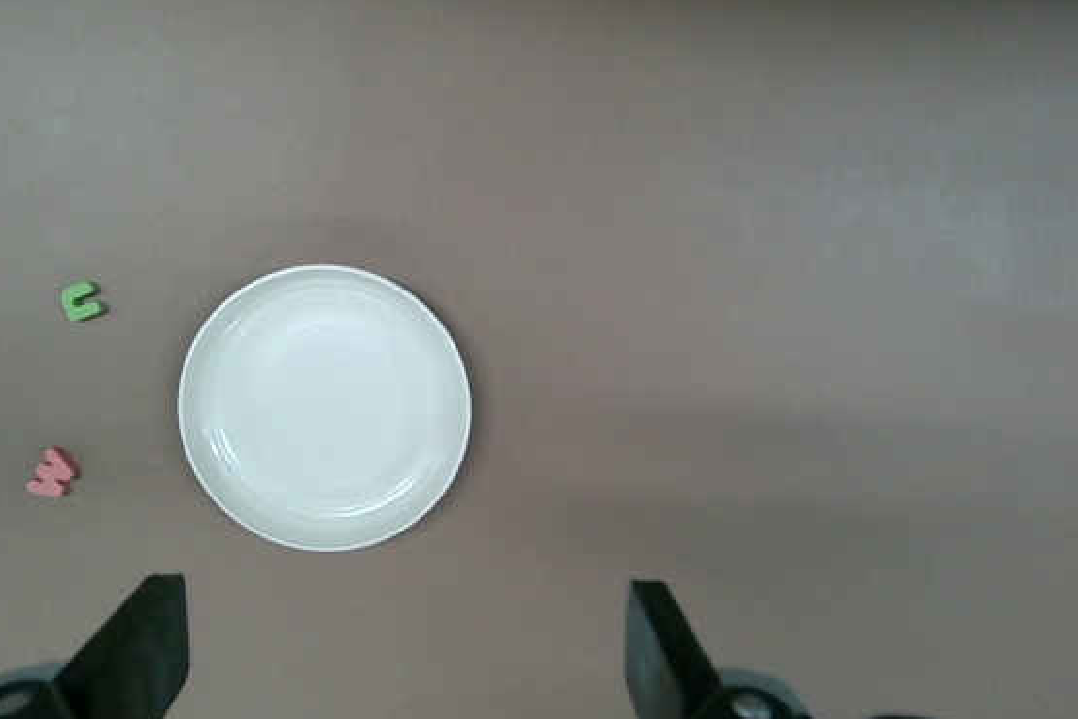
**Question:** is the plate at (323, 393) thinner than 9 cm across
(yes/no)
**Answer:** No

